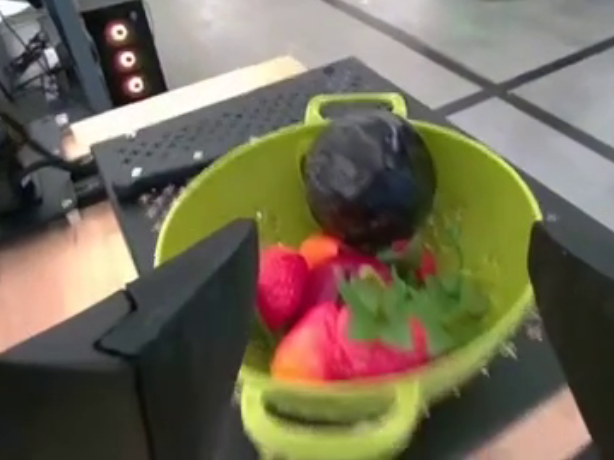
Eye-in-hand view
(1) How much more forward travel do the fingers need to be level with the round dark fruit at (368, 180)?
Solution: 11.7 centimetres
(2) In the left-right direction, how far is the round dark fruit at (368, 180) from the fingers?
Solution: left 0.2 centimetres
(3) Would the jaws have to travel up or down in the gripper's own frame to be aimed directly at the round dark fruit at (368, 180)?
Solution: down
